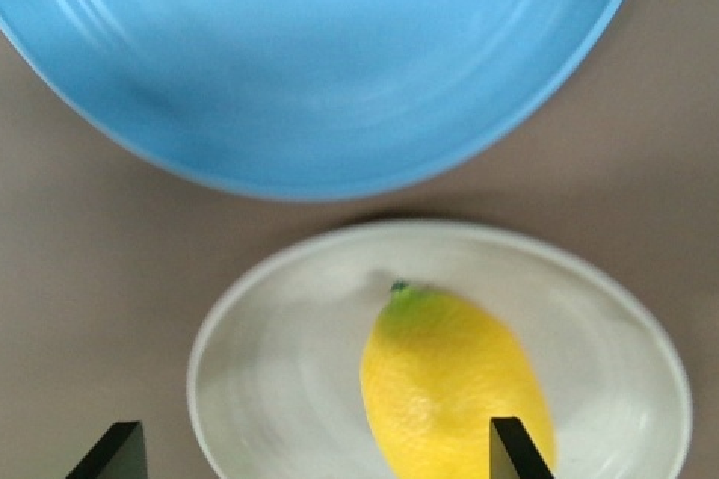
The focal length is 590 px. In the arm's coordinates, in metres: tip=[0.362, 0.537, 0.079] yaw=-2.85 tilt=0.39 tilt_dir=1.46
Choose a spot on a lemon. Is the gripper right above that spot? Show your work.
Lemon: pixel (443, 366)
Spot straight below the gripper: (359, 280)
Error right in the picture ≈ 0.034 m
Error up in the picture ≈ -0.015 m
Picture right, in the arm's axes = (cos(yaw), sin(yaw)) = (cos(-2.85), sin(-2.85)) = (-0.958, -0.287)
Picture up, in the arm's axes = (-sin(yaw), cos(yaw)) = (0.287, -0.958)
Move = error right × picture right + error up × picture up = 0.034 × (-0.958, -0.287) + (-0.015) × (0.287, -0.958) = (-0.037, 0.005) m
Goal = tip + move = (0.362, 0.537) + (-0.037, 0.005) = (0.325, 0.542) m
Distance to move = √((-0.037)² + 0.005²) = 0.037 m
Lined up (within 0.02 m)? 0.037 ≥ 0.02, so no
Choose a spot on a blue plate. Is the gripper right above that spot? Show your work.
Blue plate: pixel (302, 23)
Spot straight below the gripper: (359, 280)
Error right in the picture ≈ -0.017 m
Error up in the picture ≈ 0.097 m
Picture right, in the arm's axes = (cos(yaw), sin(yaw)) = (cos(-2.85), sin(-2.85)) = (-0.958, -0.287)
Picture up, in the arm's axes = (-sin(yaw), cos(yaw)) = (0.287, -0.958)
Move = error right × picture right + error up × picture up = -0.017 × (-0.958, -0.287) + 0.097 × (0.287, -0.958) = (0.044, -0.088) m
Goal = tip + move = (0.362, 0.537) + (0.044, -0.088) = (0.406, 0.449) m
Distance to move = √(0.044² + (-0.088)²) = 0.098 m
Lined up (within 0.02 m)? 0.098 ≥ 0.02, so no
